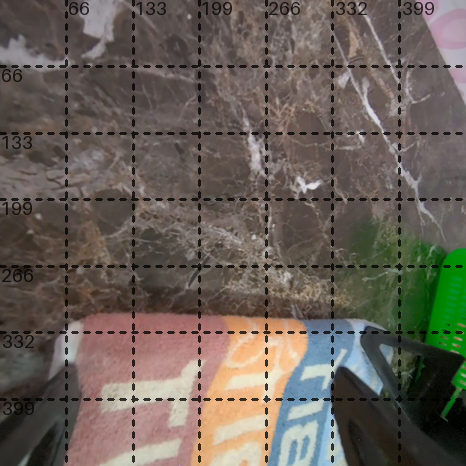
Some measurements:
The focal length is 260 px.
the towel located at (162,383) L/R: left
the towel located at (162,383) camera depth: 11 cm
